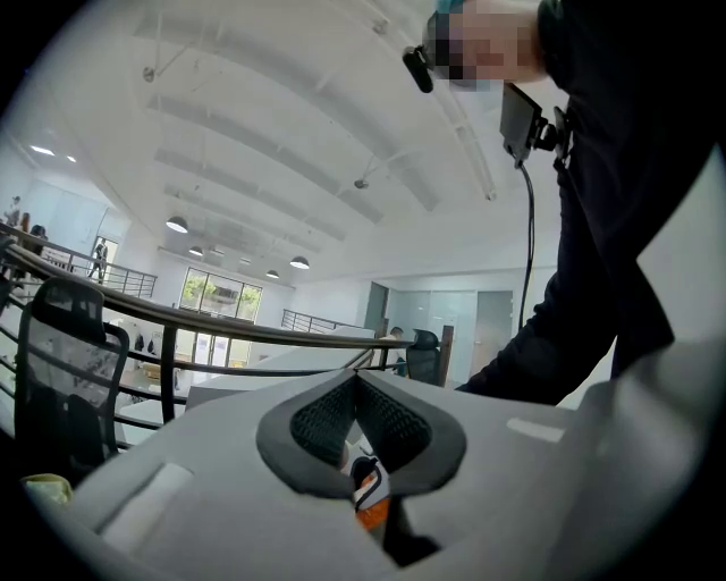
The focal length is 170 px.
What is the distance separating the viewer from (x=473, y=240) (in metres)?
2.666

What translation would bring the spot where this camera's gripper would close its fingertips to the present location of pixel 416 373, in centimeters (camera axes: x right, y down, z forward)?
(45.6, 66.6, 121.5)

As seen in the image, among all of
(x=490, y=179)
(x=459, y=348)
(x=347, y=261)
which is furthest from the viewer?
(x=347, y=261)

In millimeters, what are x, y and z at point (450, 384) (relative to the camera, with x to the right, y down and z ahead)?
(2178, 2336, 3608)

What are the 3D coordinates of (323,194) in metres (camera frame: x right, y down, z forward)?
(-0.845, -2.098, 3.468)

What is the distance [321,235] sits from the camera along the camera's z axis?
4.977 meters

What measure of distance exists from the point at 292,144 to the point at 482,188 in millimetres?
3245

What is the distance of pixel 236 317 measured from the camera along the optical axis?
5776 mm

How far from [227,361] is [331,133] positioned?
7786 mm

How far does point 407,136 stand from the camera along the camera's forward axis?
1.901 meters

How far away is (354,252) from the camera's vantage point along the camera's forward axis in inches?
188.88

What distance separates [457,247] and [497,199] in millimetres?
1137

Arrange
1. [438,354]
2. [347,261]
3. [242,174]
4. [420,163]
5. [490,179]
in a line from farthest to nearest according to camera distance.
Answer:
[347,261]
[242,174]
[420,163]
[490,179]
[438,354]

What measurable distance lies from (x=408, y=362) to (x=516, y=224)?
2876 millimetres

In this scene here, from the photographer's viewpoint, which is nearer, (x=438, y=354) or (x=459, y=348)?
(x=438, y=354)

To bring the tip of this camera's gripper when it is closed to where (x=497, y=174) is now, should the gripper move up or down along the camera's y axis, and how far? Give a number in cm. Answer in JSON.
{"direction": "up", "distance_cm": 175.7}

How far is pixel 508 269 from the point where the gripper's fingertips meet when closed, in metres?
3.135

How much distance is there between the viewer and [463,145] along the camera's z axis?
158.7cm

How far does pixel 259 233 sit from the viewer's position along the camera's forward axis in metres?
4.809

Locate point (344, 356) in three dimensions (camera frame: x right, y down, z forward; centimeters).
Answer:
(-32.9, 125.9, 303.6)

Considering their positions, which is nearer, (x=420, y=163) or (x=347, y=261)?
(x=420, y=163)

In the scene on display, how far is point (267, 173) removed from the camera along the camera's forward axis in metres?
2.898

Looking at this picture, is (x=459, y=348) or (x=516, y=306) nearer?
(x=516, y=306)

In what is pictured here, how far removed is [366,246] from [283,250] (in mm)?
3246

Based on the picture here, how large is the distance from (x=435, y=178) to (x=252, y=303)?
708.0 centimetres

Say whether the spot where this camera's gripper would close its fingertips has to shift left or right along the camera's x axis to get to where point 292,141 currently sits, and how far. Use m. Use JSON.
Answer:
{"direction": "left", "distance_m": 1.193}

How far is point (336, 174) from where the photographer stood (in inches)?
116.03
